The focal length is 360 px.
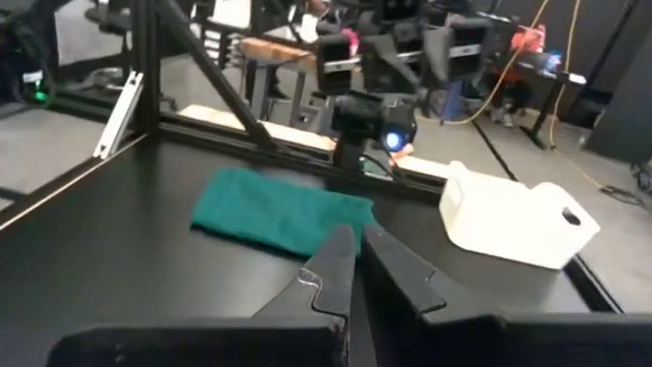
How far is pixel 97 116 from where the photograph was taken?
656mm

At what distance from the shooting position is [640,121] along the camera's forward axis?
3.527 metres

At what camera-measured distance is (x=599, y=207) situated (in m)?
3.015

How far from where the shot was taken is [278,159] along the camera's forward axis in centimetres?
66.0

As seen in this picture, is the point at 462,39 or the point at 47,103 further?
the point at 47,103

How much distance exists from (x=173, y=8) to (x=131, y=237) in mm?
368

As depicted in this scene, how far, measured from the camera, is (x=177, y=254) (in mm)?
413

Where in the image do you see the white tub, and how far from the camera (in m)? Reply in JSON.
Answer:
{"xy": [516, 222], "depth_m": 0.523}

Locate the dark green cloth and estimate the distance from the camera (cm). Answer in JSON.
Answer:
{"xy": [275, 211], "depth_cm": 49.8}

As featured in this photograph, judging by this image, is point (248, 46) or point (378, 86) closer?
point (378, 86)

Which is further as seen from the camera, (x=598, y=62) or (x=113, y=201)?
(x=598, y=62)

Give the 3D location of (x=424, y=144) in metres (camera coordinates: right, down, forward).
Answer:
(0.885, -0.352, 3.274)

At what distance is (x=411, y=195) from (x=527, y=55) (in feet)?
11.886

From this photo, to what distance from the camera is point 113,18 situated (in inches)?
106.57

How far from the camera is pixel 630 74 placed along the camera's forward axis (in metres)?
3.451

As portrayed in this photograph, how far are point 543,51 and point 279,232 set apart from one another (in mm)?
4143

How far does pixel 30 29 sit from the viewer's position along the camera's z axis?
0.604 metres

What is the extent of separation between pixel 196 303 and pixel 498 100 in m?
4.191

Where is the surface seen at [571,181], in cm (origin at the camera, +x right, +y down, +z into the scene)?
(229.2, -2.1, 336.1)
